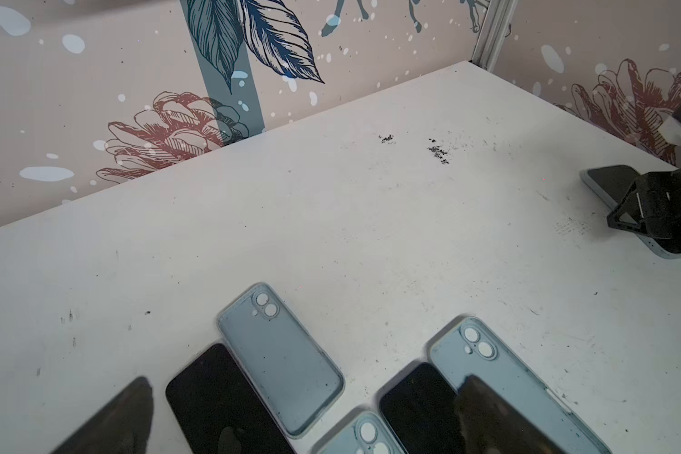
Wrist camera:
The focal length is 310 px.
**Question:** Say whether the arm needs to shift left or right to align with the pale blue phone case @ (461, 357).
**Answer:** right

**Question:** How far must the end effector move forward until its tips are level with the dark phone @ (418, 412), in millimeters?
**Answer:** 118 mm

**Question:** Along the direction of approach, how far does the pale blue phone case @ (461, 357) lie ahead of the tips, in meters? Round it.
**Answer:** 0.16 m

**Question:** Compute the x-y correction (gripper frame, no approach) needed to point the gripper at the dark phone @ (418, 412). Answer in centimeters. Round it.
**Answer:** right: 11 cm / down: 20 cm

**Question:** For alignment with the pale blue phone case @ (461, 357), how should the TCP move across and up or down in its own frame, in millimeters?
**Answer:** right: 169 mm / down: 181 mm

